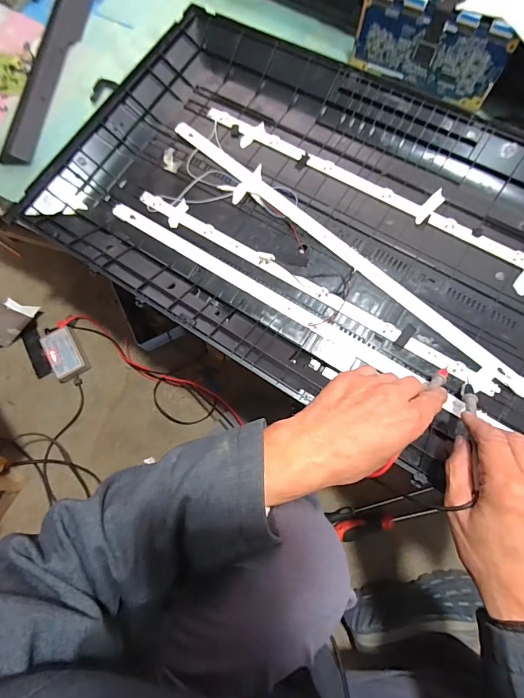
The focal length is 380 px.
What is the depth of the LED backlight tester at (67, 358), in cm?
74.7
